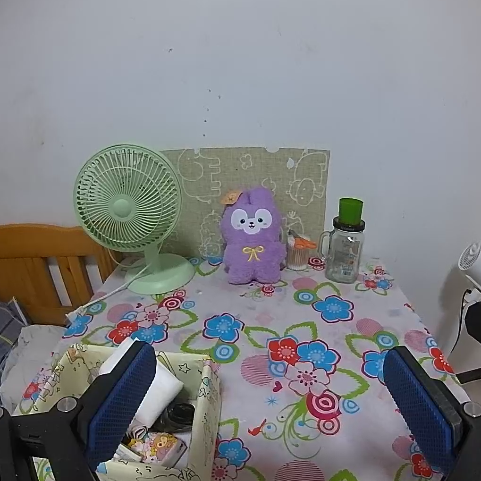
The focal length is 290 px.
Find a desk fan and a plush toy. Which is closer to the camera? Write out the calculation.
Desk fan: at (132, 216), depth ≈ 48.2 cm
Plush toy: at (253, 238), depth ≈ 62.9 cm
Comparison: 48.2 < 62.9
Closer to the camera: desk fan
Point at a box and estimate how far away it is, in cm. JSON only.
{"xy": [198, 476], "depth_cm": 20.1}
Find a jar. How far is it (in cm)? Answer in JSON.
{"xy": [345, 245], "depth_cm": 61.8}
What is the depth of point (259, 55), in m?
0.55
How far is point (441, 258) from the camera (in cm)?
80.1
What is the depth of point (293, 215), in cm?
73.4
